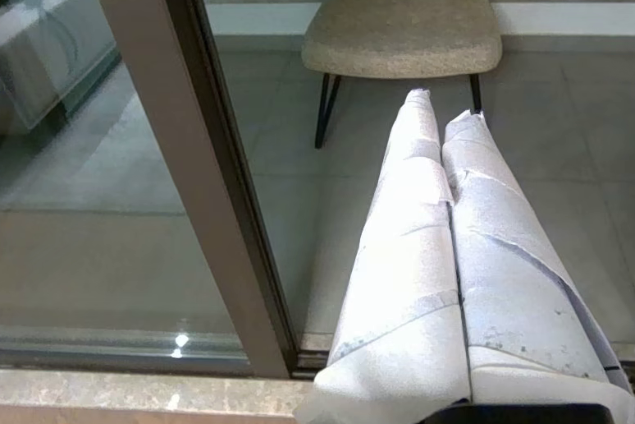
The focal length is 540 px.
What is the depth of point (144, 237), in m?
1.027
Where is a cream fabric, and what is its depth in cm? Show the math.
Location: (383, 34)
Endpoints: (306, 33), (498, 30)
Size in the image = √((498 − 306)² + (33 − 30)²) = 192 px
Physical size ≈ 62.7 cm
Depth = focal length × physical size / size in the image = 540 × 62.7 / 192 = 176.3 cm
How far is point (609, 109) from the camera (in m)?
1.979
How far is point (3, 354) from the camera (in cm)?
134.3
